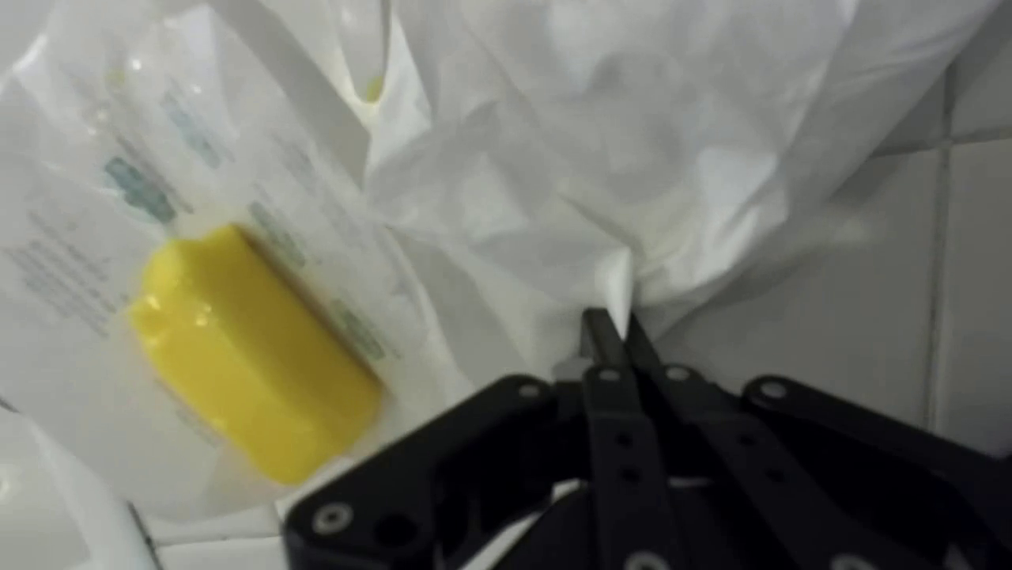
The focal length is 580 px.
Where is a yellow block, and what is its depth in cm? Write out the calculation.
Pixel: (247, 357)
Edge pixels: (154, 254), (339, 454)
Size in the image = √((339 − 154)² + (454 − 254)²) = 272 px
Real size ≈ 7.4 cm
Depth = focal length × real size ÷ size in the image = 580 × 7.4 ÷ 272 = 15.8 cm
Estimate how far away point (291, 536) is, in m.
0.081
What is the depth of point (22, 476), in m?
0.233
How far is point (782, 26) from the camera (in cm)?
13.7
